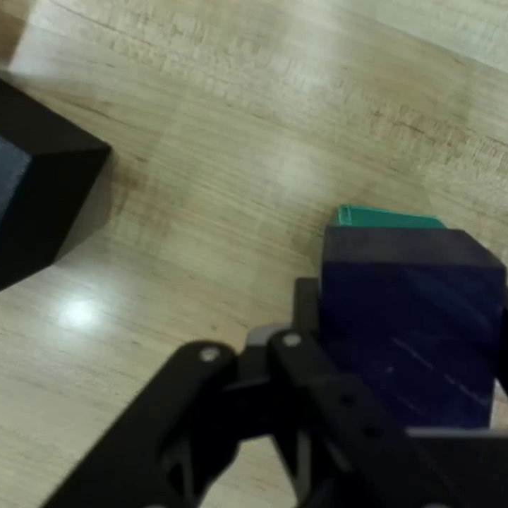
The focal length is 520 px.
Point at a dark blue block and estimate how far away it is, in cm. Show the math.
Position in the image: (412, 317)
Edge pixels: (319, 308), (500, 332)
Size in the image = √((500 - 319)² + (332 - 308)²) = 183 px
True size ≈ 5.0 cm
Distance from the camera = focal length · true size / size in the image = 520 · 5.0 / 183 = 14.2 cm
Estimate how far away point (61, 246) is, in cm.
24.4
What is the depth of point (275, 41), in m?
0.220
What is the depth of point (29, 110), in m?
0.212
